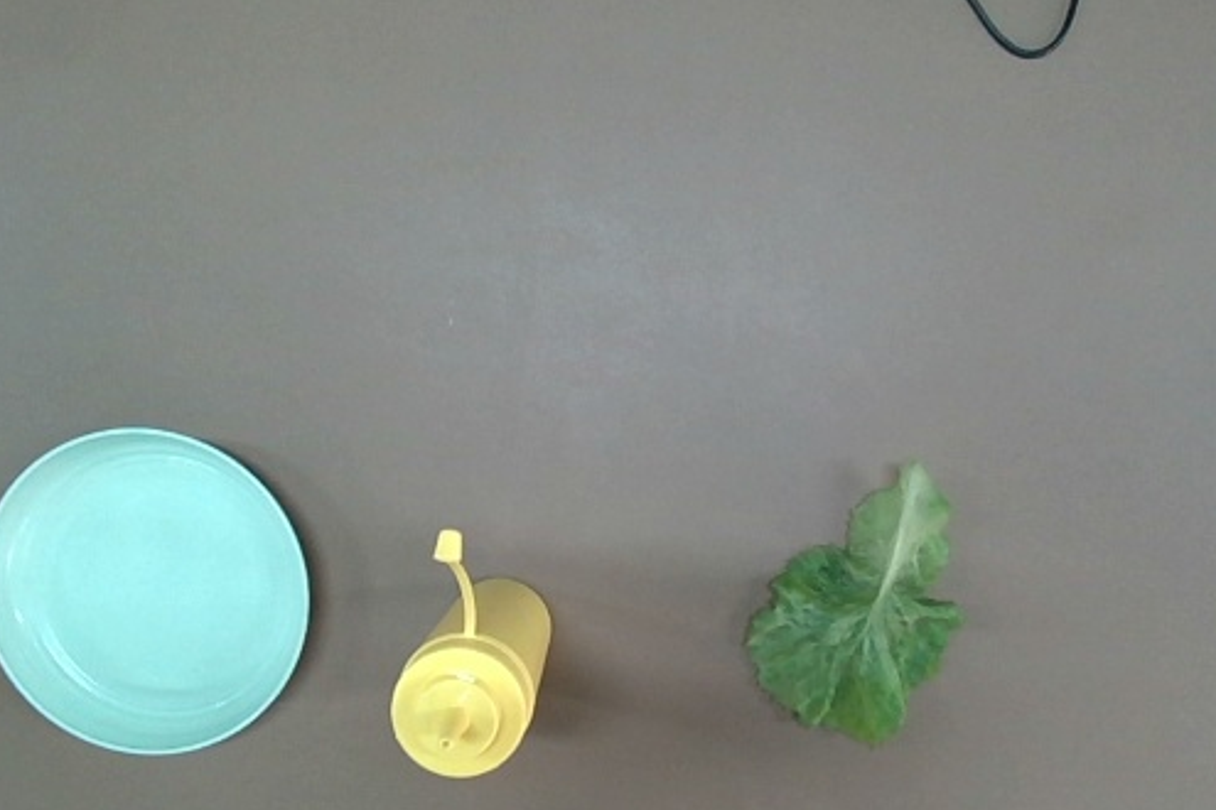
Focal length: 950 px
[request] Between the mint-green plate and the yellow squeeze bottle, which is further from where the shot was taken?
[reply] the mint-green plate
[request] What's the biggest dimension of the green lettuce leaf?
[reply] 161 mm
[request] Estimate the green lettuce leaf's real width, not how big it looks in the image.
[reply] 108 mm
